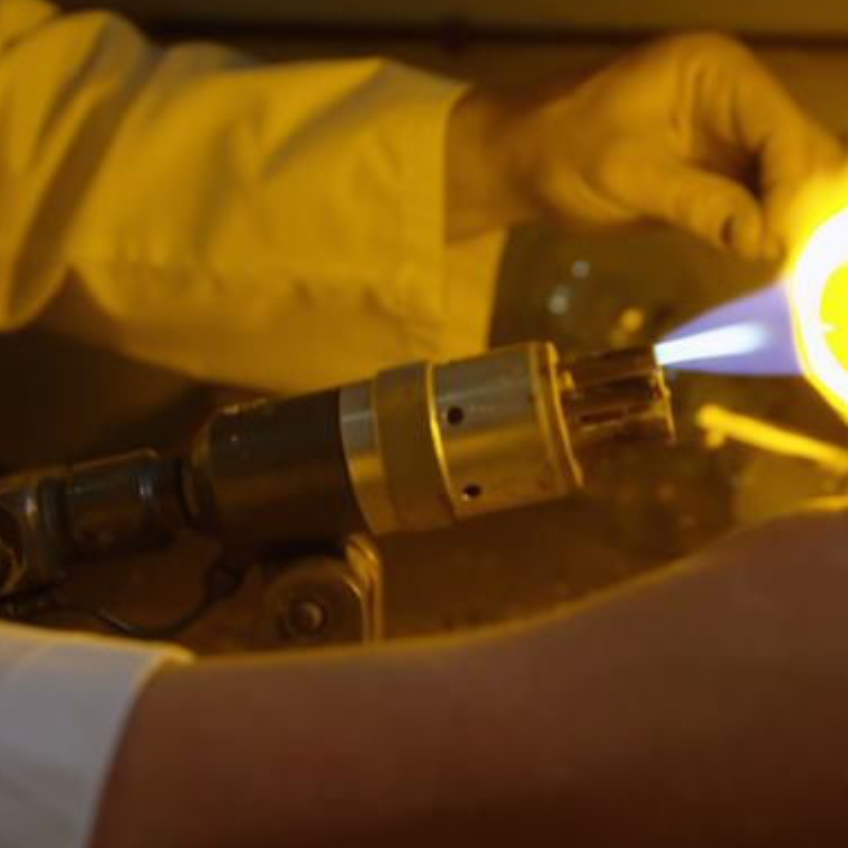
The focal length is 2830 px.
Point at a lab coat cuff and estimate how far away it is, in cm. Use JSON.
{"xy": [428, 233], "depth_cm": 112.4}
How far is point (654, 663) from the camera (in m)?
0.675
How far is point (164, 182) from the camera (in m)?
1.141
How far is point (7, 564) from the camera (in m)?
0.826
